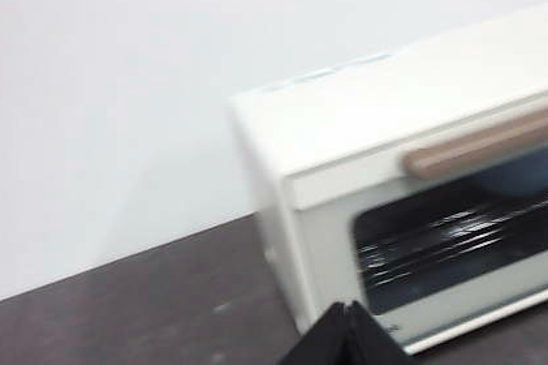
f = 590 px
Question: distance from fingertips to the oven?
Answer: 0.268 meters

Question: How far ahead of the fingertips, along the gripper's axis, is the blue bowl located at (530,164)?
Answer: 0.303 meters

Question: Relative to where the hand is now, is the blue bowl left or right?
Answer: Right

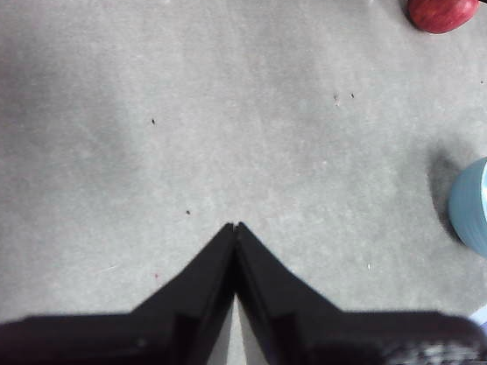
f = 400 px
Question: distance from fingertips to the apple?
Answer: 0.445 meters

